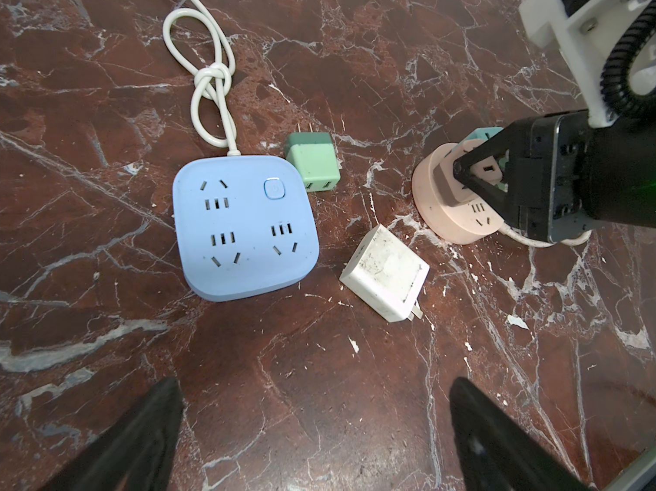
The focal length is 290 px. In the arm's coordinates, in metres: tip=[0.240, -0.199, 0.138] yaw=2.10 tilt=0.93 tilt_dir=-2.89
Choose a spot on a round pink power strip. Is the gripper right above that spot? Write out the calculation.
Round pink power strip: at (456, 225)
Going straight down, the gripper lands at: (252, 382)
Offset right in the image ≈ 0.179 m
Offset up in the image ≈ 0.126 m
Image right, in the arm's axes = (cos(yaw), sin(yaw)) = (cos(2.10), sin(2.10)) = (-0.505, 0.863)
Image up, in the arm's axes = (-sin(yaw), cos(yaw)) = (-0.863, -0.505)
Move = offset right * image right + offset up * image up = 0.179 * (-0.505, 0.863) + 0.126 * (-0.863, -0.505) = (-0.199, 0.091) m
Goal = tip + move = (0.240, -0.199) + (-0.199, 0.091) = (0.041, -0.108) m
Length of the move = sqrt((-0.199)^2 + 0.091^2) = 0.219 m
Lined up (within 0.02 m)? 0.219 >= 0.02, so no
